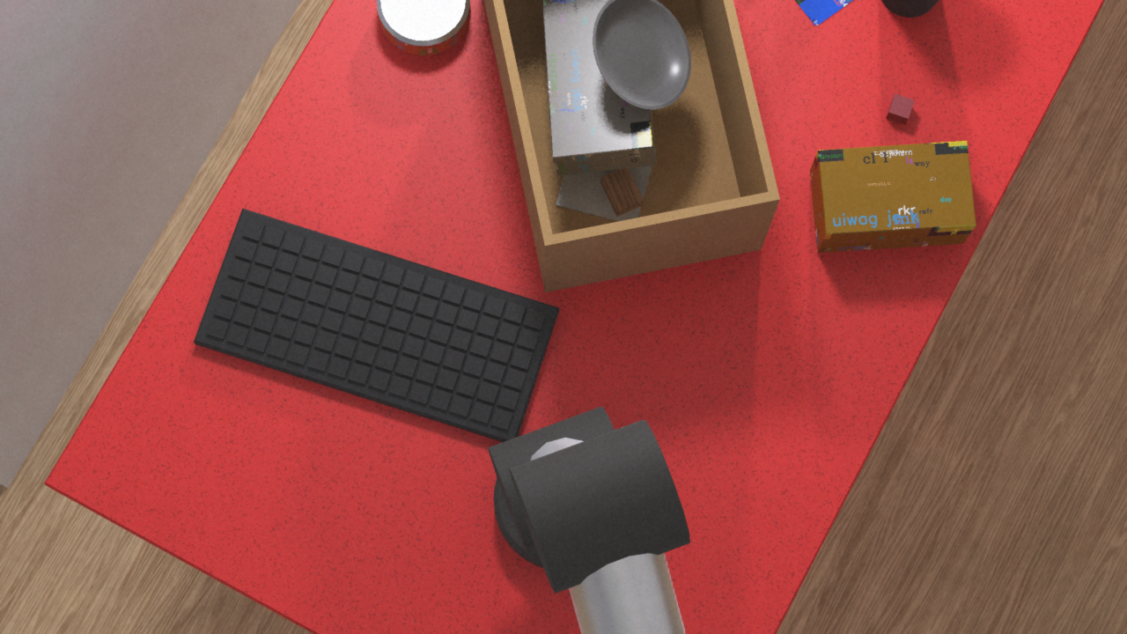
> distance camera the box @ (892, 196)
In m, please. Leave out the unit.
2.00
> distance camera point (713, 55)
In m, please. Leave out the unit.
2.06
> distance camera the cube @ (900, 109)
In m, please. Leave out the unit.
2.07
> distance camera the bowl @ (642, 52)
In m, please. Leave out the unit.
2.00
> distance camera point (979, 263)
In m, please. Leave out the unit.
2.72
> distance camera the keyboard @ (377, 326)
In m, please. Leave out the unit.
2.02
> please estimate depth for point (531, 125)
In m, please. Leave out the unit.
2.08
